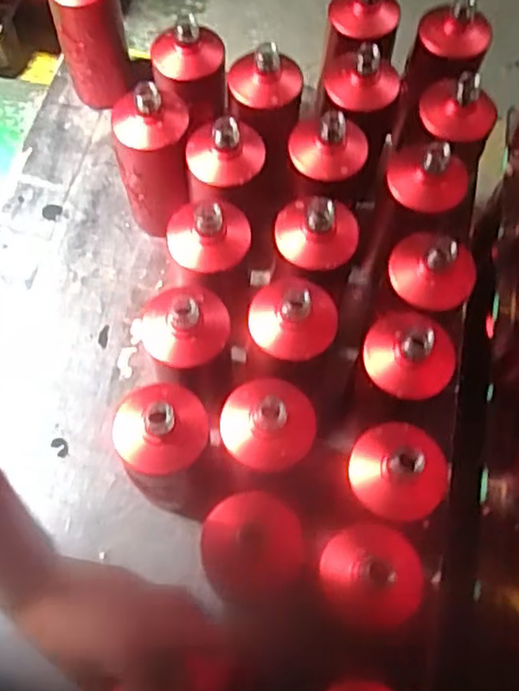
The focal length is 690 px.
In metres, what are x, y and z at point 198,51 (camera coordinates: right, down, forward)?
(-0.068, -0.326, 0.752)

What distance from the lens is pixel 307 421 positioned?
1.925 feet

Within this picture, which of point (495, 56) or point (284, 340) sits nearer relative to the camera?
point (284, 340)

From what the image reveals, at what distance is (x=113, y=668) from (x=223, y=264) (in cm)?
36.4

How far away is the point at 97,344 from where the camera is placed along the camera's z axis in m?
0.813

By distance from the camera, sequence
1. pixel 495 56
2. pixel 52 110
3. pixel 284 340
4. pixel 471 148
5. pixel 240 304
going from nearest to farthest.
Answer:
pixel 284 340 < pixel 471 148 < pixel 240 304 < pixel 52 110 < pixel 495 56

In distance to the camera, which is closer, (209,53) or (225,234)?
(225,234)

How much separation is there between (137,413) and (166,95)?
357 millimetres

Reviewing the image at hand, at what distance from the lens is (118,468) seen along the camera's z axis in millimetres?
751

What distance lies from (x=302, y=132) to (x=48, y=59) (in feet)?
2.806

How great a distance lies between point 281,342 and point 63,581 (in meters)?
0.278

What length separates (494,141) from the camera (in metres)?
1.346

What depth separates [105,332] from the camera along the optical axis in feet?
2.690

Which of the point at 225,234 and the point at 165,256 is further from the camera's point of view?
the point at 165,256

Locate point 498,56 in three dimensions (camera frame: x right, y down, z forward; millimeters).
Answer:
(481, -583, 1393)

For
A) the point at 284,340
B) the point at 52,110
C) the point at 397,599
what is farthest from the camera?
the point at 52,110

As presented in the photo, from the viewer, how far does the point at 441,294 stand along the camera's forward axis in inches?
25.97

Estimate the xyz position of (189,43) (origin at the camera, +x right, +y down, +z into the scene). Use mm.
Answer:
(-76, -329, 740)

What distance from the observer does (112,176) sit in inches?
35.87

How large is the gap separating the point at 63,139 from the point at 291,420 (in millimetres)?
561

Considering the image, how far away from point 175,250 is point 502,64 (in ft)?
3.404

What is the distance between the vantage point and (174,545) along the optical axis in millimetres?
735

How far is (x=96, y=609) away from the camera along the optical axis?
0.477 m
